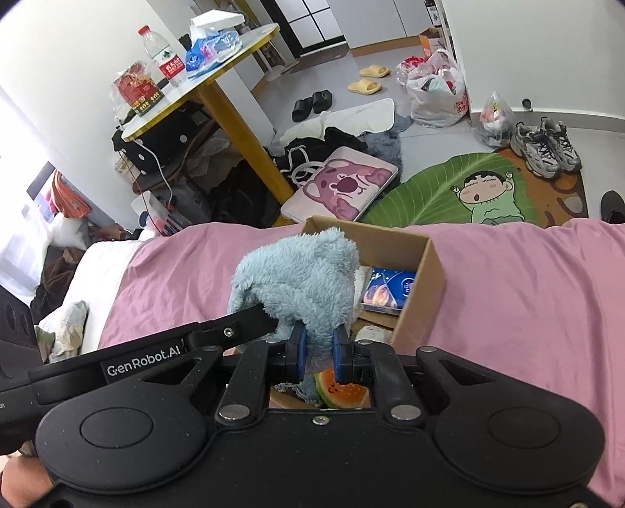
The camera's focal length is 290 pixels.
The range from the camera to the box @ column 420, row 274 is 245 millimetres.
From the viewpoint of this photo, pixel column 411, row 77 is 1043 millimetres away.
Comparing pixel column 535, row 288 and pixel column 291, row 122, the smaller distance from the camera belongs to pixel column 535, row 288.
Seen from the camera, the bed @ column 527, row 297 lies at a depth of 269 millimetres.
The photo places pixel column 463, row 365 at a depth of 77 millimetres.
